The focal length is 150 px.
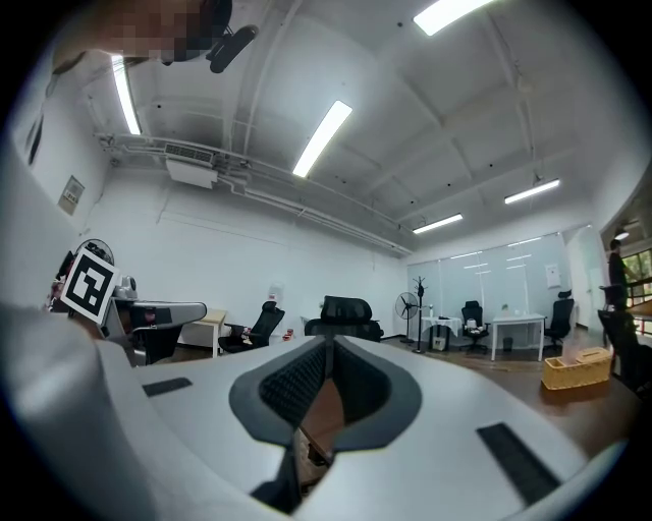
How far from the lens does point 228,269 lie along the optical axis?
239.4 centimetres

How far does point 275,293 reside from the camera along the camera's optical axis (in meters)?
2.618

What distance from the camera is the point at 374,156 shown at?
2.544 meters

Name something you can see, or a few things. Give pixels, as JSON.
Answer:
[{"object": "basket", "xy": [577, 367]}]

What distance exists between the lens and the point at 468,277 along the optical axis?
299.1 cm

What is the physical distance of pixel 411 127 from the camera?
6.071 ft

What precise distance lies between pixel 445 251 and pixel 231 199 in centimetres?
527.0

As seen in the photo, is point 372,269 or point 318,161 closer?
point 318,161

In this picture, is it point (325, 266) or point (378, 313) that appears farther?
point (378, 313)

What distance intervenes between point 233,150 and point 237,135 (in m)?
0.304

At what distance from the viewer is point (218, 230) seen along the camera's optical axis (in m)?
2.408

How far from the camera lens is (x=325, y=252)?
3.449 m

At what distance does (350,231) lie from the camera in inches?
135.93

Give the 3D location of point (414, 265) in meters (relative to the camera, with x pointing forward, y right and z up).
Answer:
(4.417, 2.608, -0.116)

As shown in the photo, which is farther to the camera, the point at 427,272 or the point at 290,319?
the point at 427,272

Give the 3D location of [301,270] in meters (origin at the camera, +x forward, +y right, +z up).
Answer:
(3.072, -0.580, -0.180)

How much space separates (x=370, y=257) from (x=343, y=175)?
2217 mm

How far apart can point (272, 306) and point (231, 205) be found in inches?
83.59
